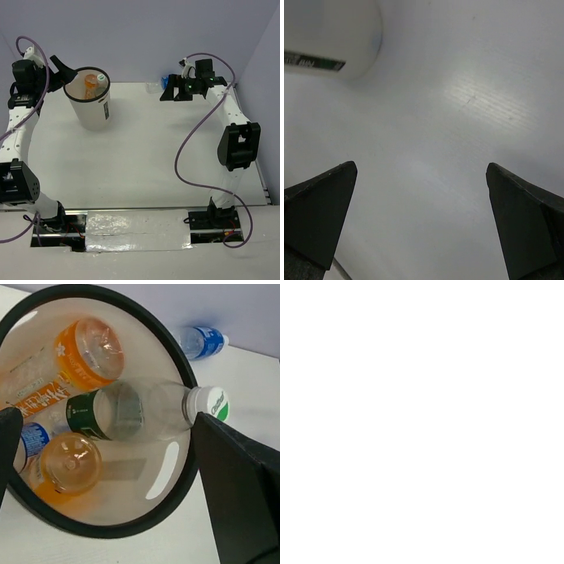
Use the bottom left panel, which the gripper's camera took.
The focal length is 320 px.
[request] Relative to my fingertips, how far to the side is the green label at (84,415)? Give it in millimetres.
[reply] left by 26 mm
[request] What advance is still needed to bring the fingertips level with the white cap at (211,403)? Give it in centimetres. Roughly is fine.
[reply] 8 cm
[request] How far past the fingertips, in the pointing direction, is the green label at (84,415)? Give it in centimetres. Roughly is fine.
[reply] 8 cm
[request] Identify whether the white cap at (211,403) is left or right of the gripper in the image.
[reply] right
